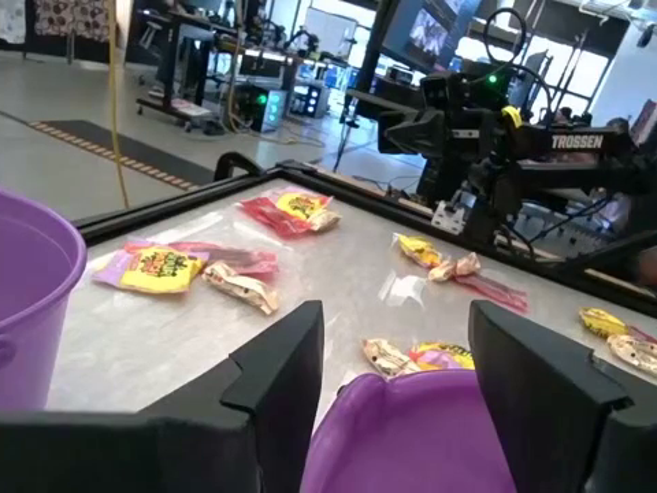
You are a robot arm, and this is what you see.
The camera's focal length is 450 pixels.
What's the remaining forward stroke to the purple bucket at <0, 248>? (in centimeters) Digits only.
11.4

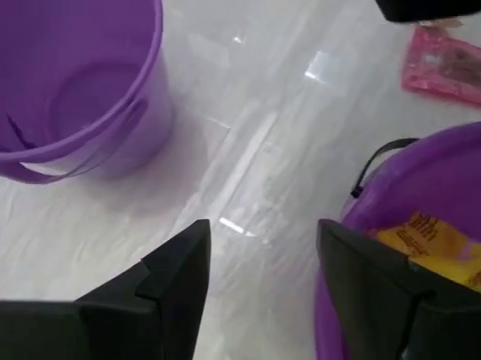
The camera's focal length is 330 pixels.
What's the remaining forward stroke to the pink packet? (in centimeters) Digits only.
19.8

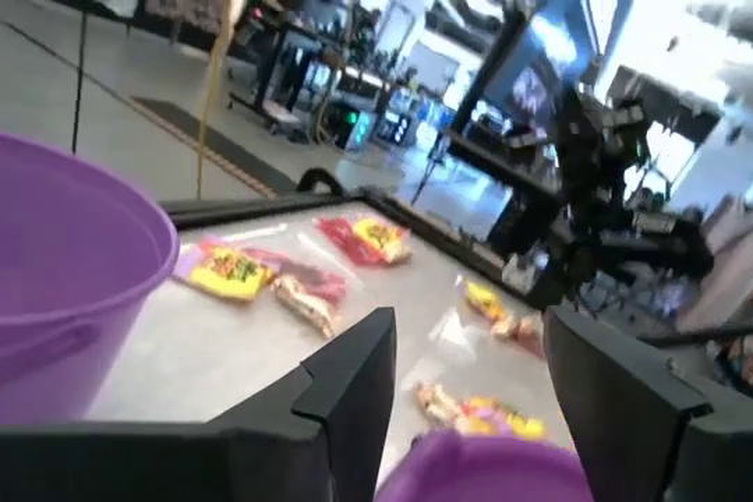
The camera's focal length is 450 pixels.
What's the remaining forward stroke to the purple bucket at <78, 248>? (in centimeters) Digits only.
12.0

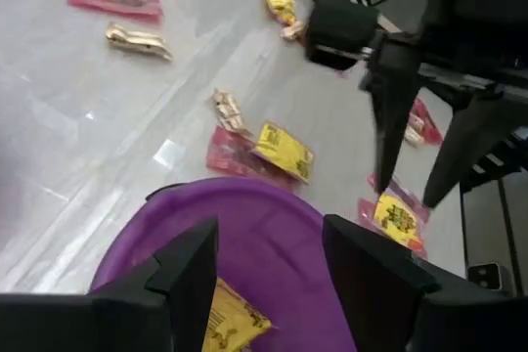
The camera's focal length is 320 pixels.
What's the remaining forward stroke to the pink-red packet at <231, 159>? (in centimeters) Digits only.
25.5

